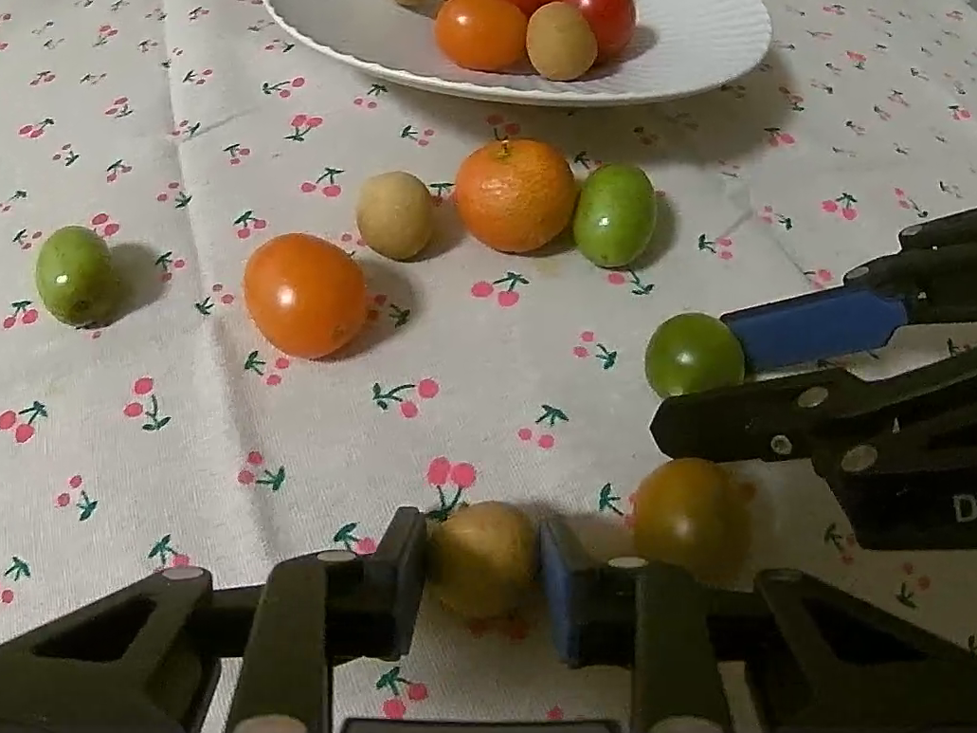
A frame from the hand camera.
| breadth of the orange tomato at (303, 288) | 1.4 in |
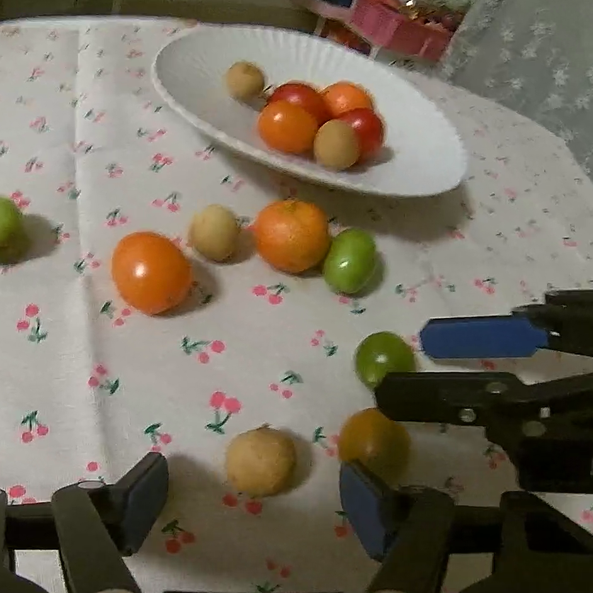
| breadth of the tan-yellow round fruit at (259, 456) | 1.0 in |
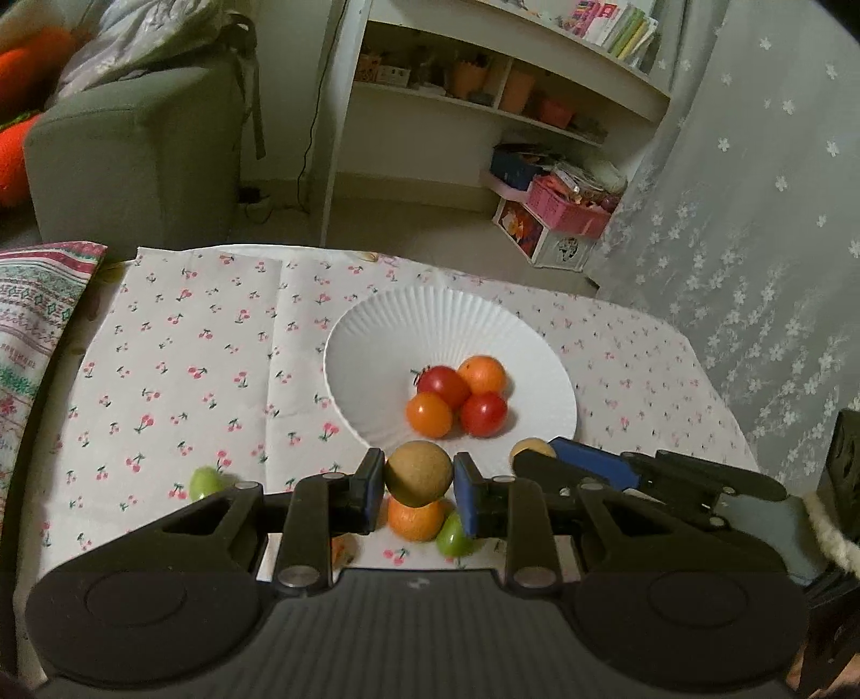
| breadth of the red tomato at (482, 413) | 1.4 in |
